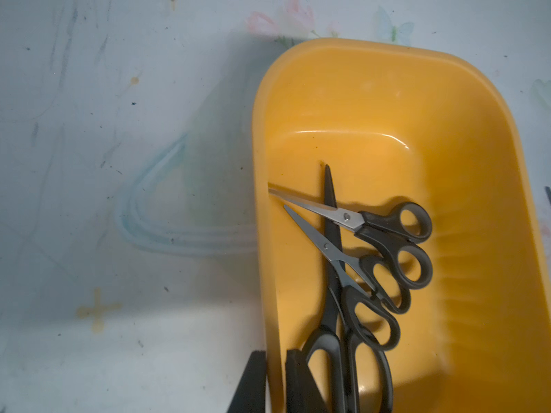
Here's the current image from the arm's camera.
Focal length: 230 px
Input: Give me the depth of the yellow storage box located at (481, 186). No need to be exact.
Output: around 6 inches
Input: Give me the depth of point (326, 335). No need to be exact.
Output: around 6 inches
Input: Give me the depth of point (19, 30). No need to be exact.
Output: around 6 inches
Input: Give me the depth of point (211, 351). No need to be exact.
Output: around 6 inches
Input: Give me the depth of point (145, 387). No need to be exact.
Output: around 5 inches
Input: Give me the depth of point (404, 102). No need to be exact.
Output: around 7 inches
